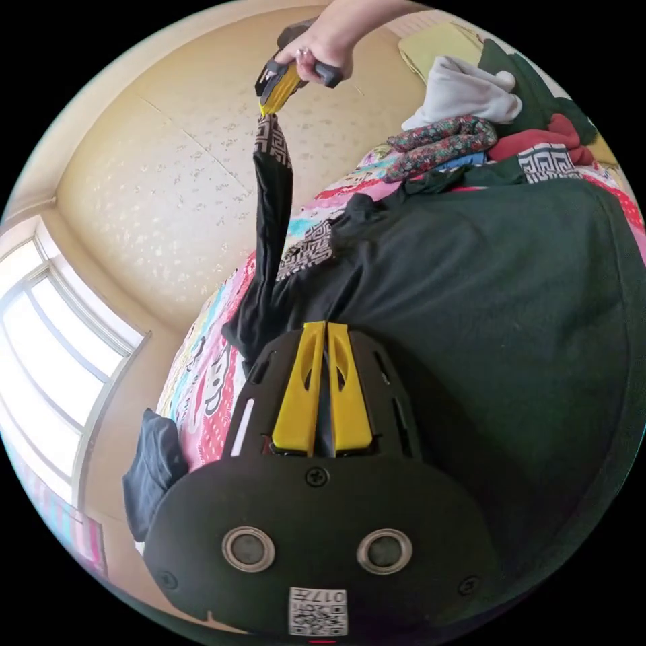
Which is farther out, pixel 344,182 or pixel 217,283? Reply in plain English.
The more distant is pixel 217,283.
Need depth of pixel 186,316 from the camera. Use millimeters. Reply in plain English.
Looks like 1418mm.
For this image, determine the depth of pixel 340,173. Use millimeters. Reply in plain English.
Its depth is about 1060mm.
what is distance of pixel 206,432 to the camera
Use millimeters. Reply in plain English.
Roughly 273mm.
